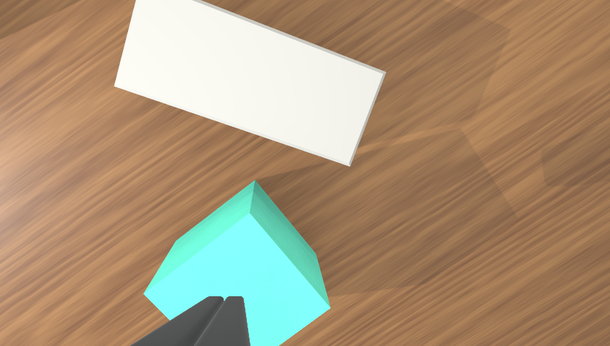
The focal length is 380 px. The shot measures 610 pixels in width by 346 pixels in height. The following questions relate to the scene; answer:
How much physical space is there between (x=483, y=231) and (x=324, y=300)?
4.30 inches

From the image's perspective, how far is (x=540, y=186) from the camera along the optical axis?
0.209 metres

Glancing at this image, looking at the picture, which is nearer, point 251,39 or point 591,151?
point 251,39

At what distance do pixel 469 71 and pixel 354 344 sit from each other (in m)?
0.162

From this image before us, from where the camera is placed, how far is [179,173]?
0.190m

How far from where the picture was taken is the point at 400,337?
0.728ft

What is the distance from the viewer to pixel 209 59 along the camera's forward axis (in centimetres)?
14.6

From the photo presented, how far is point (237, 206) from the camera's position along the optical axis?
168mm

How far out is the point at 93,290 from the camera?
19.9 cm

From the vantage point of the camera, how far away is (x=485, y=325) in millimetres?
225

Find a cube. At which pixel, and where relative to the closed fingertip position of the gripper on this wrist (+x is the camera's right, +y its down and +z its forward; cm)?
(245,267), offset (0.3, -1.2, 2.2)

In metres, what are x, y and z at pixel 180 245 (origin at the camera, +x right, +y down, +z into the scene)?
(-0.058, 0.034, 0.178)

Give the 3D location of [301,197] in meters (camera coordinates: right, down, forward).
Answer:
(-0.002, 0.013, 0.198)

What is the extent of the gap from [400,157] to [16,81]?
7.31 inches

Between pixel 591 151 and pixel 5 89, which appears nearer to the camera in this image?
pixel 5 89

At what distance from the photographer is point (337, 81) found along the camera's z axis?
0.152 meters

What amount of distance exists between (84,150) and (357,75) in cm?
13.3

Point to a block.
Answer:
(248, 76)

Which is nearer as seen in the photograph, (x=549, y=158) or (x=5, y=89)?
(x=5, y=89)
